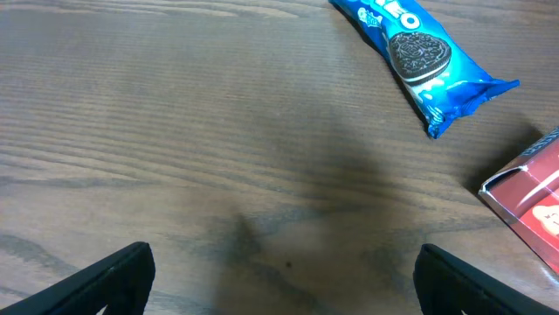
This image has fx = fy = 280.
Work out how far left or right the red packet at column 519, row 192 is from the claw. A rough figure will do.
Right by 0.12 m
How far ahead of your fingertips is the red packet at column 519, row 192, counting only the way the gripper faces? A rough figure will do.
0.05 m
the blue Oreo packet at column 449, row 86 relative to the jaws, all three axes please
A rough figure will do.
Right by 0.11 m; up by 0.03 m; forward by 0.11 m
